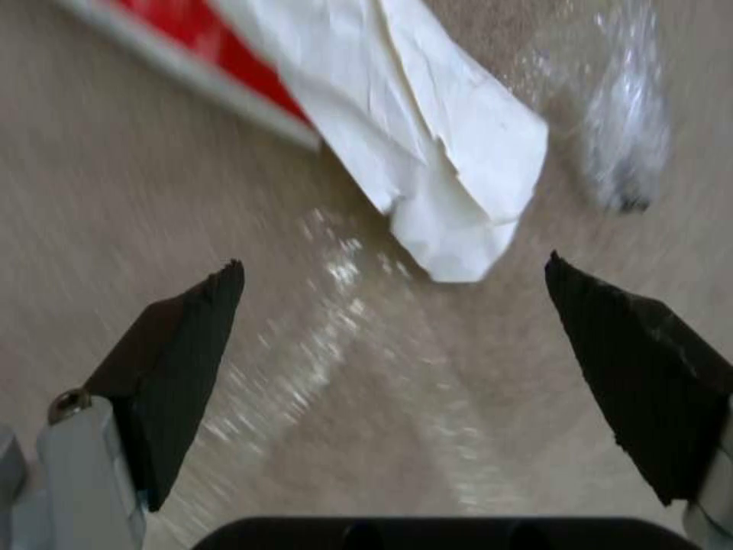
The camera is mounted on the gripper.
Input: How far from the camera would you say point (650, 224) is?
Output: about 34.1 centimeters
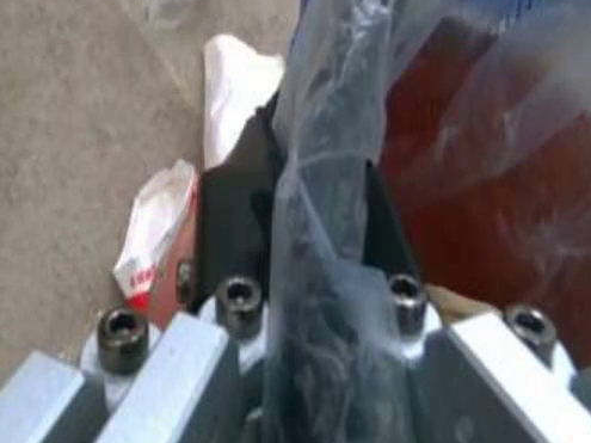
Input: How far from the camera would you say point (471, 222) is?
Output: about 21.0 centimeters
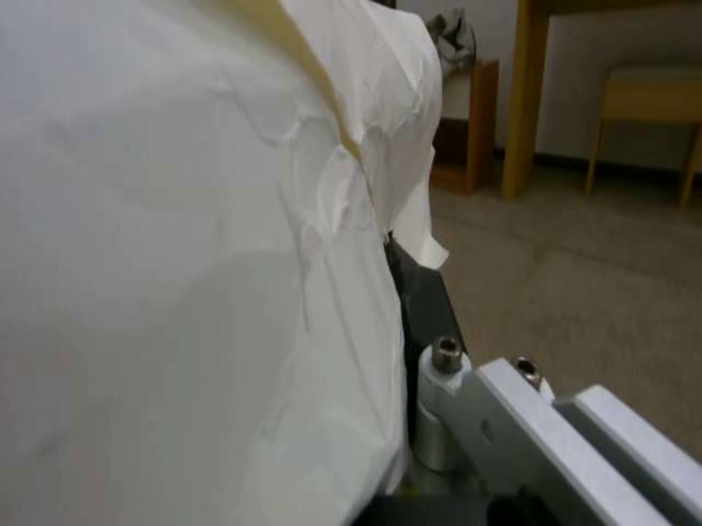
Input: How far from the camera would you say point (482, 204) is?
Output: about 167.4 centimeters
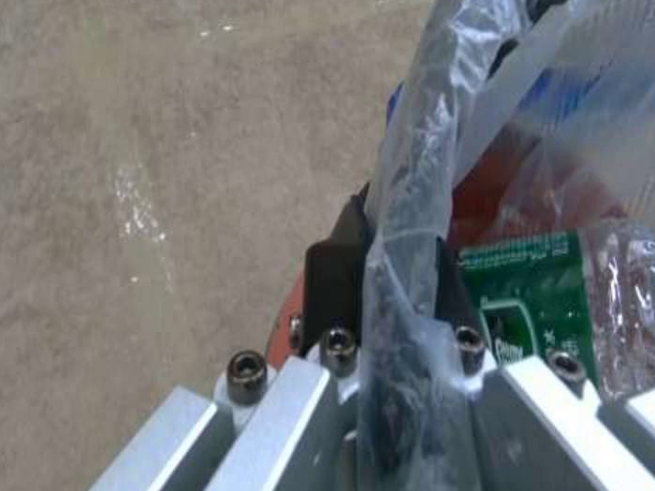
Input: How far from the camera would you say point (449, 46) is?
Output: about 10.6 centimeters
